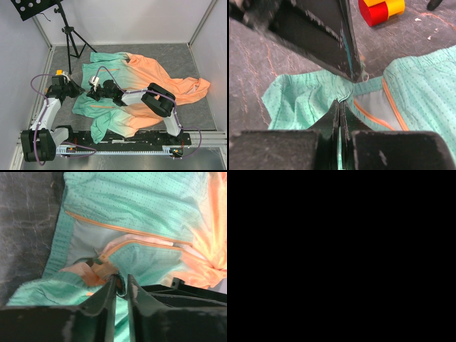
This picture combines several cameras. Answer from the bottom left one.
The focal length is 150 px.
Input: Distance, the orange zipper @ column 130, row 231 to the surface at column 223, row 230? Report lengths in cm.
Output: About 42.1 cm.
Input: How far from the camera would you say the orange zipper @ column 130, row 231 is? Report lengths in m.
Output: That's 0.256 m.
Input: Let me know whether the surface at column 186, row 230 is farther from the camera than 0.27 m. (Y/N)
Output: Y.
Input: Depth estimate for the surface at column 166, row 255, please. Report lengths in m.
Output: That's 0.328 m.
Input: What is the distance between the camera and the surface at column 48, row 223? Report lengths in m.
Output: It's 0.188 m away.
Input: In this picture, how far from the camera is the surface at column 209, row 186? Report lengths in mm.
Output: Close to 359 mm.
